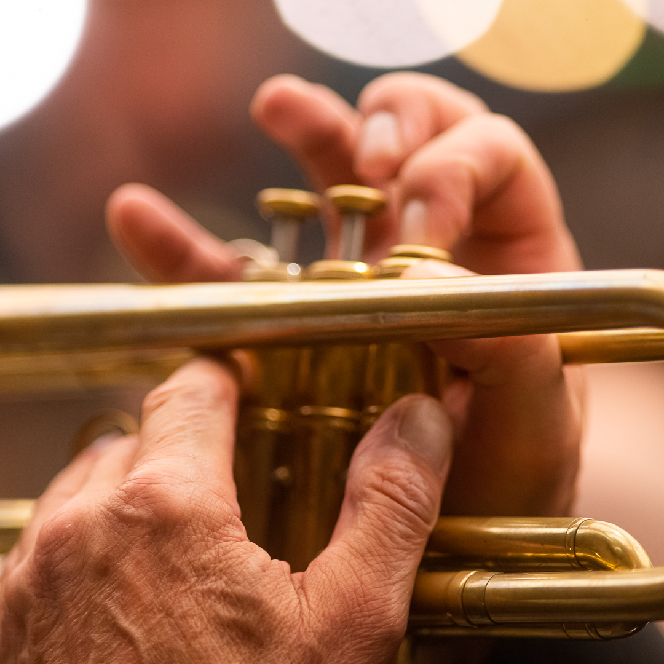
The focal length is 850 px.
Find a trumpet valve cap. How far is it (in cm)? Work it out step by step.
Pixel: (287, 203)
Endpoints: (257, 202), (319, 205)
Span in the image = √((319 − 257)² + (205 − 202)²) = 62 px
True span ≈ 1.8 cm
Distance from the camera = focal length × true span ÷ span in the image = 850 × 1.8 ÷ 62 = 24.7 cm
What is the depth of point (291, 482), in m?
0.219
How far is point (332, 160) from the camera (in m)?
0.324
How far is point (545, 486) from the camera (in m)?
0.233
